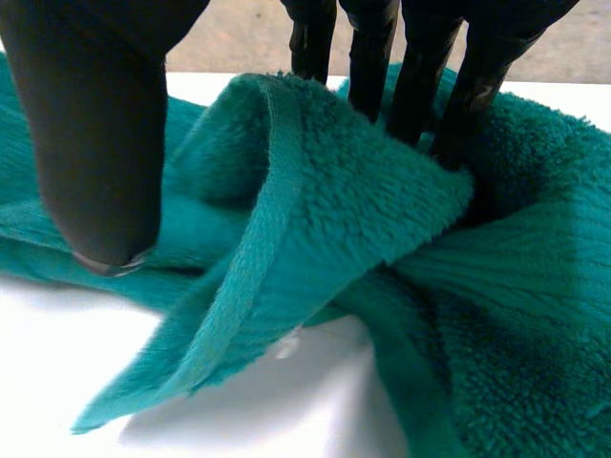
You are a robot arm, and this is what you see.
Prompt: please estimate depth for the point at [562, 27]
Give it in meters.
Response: 0.495

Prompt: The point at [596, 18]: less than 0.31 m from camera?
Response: Nope

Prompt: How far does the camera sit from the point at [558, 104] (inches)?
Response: 17.1

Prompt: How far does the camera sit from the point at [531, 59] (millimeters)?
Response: 526

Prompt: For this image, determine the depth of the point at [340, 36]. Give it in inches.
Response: 24.6

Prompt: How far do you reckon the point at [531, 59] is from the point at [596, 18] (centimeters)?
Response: 7.7

